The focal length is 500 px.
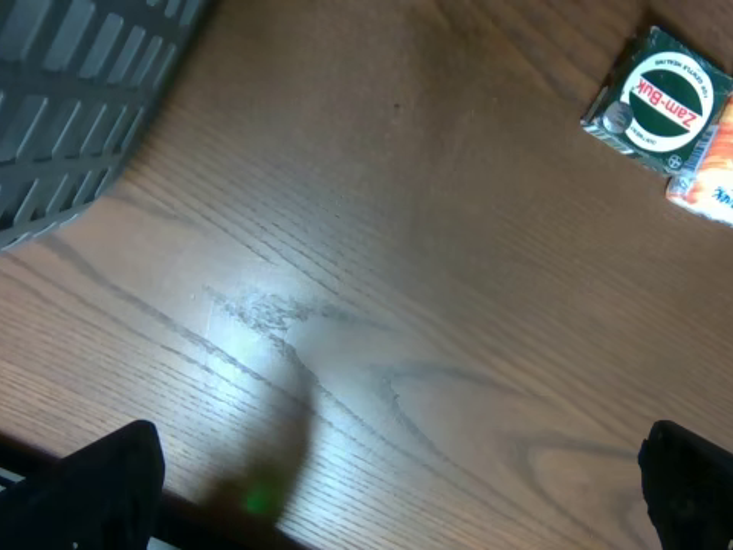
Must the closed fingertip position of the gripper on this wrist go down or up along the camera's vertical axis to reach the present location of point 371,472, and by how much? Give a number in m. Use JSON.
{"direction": "down", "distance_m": 0.111}

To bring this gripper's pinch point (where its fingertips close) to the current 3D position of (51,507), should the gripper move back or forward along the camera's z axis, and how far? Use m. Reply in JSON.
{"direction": "back", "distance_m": 0.021}

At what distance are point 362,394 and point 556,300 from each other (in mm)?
149

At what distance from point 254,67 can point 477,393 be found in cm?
25.9

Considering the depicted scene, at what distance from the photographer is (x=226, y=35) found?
0.985ft

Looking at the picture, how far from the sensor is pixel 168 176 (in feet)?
1.050

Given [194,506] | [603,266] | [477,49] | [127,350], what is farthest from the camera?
[194,506]

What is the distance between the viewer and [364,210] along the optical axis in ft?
1.052

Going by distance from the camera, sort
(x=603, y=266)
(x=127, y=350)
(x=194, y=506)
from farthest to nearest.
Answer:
(x=194, y=506)
(x=127, y=350)
(x=603, y=266)

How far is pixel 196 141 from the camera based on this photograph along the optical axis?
1.032ft

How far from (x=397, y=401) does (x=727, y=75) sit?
0.289 meters

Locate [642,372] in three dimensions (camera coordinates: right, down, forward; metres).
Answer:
(0.197, 0.069, 0.340)

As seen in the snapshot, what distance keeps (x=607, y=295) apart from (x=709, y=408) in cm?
12.2

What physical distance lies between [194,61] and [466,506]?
0.357 m

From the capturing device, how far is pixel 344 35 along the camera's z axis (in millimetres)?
298

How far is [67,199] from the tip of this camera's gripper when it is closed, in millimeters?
237

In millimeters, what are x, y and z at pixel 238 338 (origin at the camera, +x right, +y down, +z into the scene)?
(-86, 43, 343)

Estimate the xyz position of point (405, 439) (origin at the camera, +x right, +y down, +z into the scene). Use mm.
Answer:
(29, 119, 357)

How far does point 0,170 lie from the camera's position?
0.605 feet

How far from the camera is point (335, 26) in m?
0.297

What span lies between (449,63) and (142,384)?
295 millimetres

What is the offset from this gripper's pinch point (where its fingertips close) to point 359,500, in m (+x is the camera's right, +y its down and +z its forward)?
(-0.010, 0.134, 0.274)

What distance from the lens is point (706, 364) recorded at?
1.106 ft

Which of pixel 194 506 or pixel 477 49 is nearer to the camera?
pixel 477 49

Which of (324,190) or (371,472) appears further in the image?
(371,472)

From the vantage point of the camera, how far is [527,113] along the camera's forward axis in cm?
30.4

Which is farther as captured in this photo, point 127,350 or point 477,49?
point 127,350
